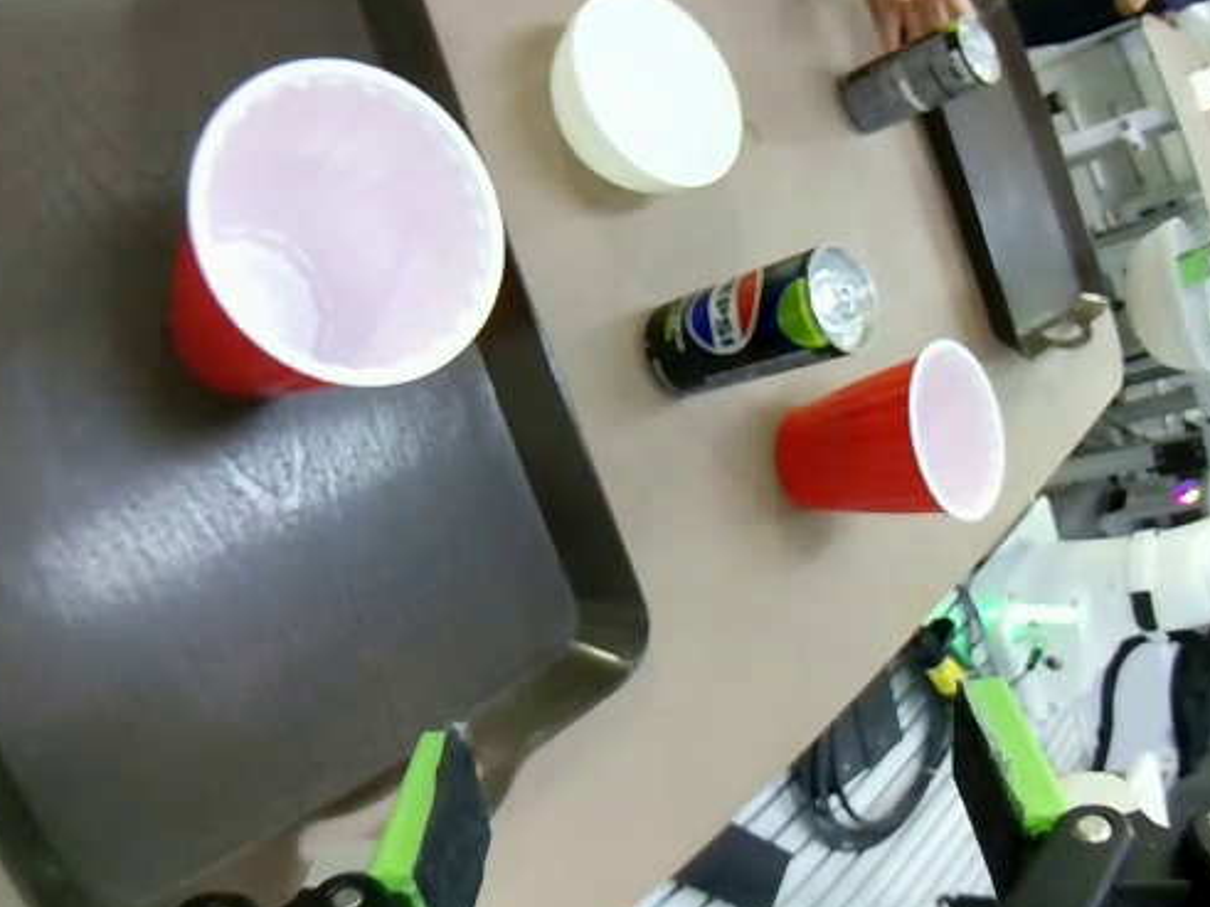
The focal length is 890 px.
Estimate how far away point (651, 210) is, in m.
0.500
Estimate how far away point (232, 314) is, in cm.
23.3
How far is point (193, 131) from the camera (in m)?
0.324
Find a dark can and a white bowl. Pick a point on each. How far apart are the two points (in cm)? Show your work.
Dark can: pixel (797, 311), depth: about 39.3 cm
White bowl: pixel (649, 107), depth: about 46.9 cm
Gap in the image plane: about 13.5 cm
Depth gap = 46.9 - 39.3 = 7.6 cm
Distance = sqrt(gap in the image plane^2 + depth gap^2) = sqrt(13.5^2 + 7.6^2) = 15.5 cm
